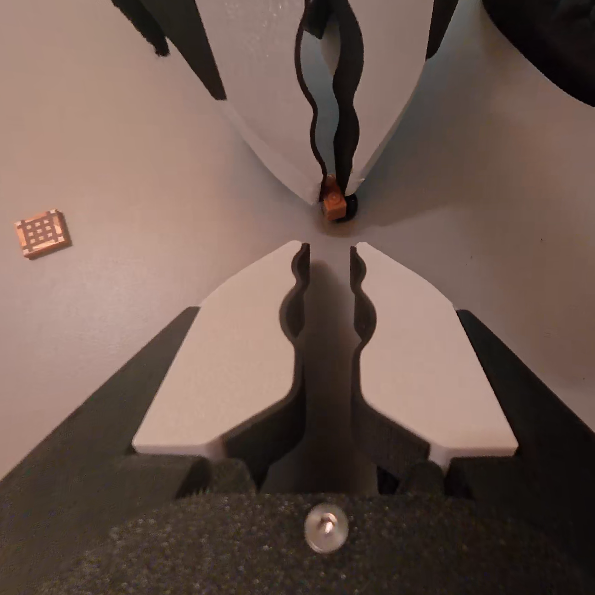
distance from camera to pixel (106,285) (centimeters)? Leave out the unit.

15.4

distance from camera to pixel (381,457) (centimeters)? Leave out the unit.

7.4

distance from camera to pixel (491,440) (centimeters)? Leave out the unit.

6.3

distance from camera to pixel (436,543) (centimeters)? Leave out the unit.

4.8

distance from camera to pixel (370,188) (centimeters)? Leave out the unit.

16.1

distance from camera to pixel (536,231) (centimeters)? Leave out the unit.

15.3

